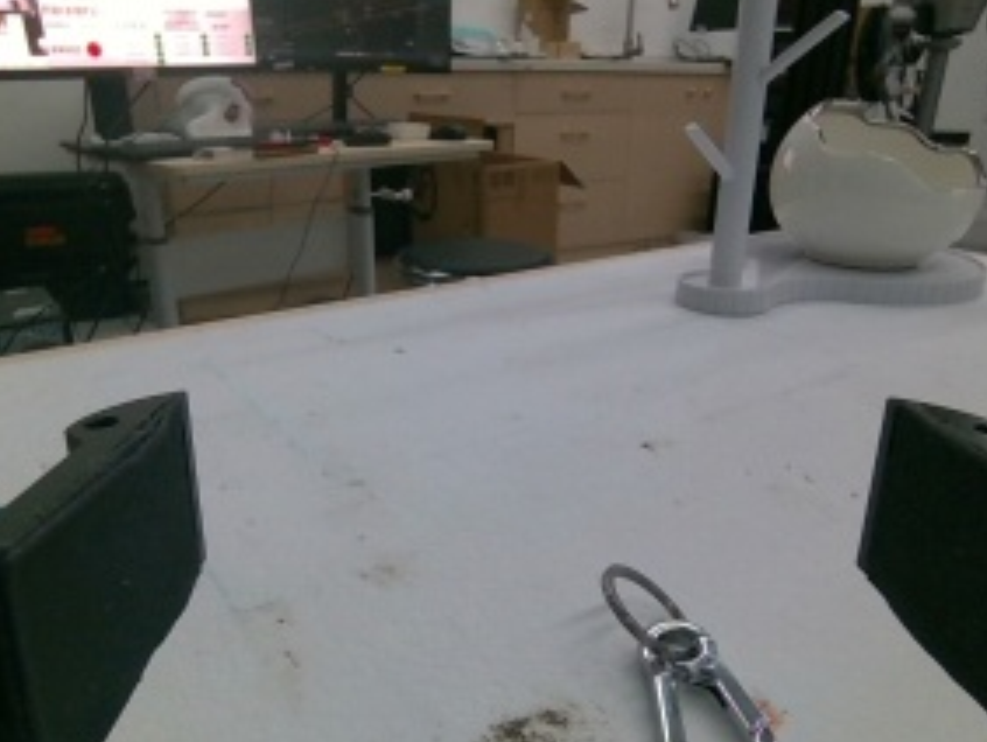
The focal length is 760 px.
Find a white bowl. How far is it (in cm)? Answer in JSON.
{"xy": [873, 190], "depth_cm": 48.3}
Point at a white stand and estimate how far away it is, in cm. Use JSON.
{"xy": [761, 278], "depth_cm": 50.2}
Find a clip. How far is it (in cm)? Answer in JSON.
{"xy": [680, 649], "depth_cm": 19.2}
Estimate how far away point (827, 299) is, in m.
0.501
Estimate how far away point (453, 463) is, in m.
0.292
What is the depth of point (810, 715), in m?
0.176
